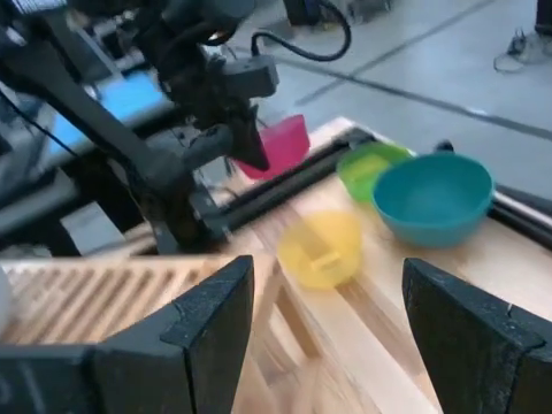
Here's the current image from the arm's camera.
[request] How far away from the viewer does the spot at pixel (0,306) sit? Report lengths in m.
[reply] 0.345 meters or so.
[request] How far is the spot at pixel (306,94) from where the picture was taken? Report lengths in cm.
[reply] Estimated at 354.8 centimeters.
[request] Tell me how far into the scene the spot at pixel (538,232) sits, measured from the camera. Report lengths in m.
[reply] Estimated at 0.440 meters.
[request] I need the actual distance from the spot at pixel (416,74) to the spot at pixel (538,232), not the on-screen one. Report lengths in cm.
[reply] Approximately 310.8 centimeters.
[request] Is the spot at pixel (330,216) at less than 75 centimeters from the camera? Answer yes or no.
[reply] yes
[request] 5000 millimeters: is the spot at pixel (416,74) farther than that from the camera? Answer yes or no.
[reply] no
